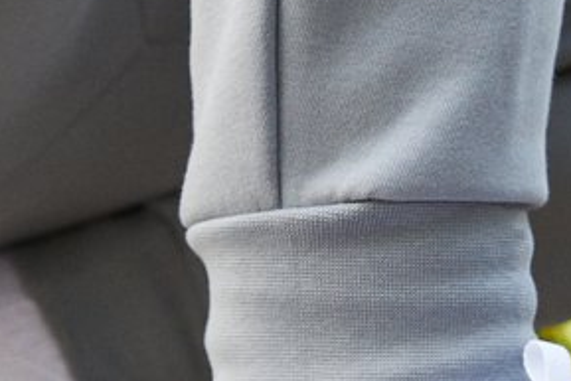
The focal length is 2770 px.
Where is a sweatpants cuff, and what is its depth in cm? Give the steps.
Position in the image: (358, 320)
Opposite edges: (212, 376), (526, 261)
Size in pixels = sqrt((526 - 212)**2 + (376 - 261)**2) = 334 px
Physical size ~ 9.4 cm
Distance = focal length * physical size / size in pixels = 2770 * 9.4 / 334 = 78.0 cm
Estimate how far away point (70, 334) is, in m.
1.125
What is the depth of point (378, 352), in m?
0.773
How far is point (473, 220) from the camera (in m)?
0.768
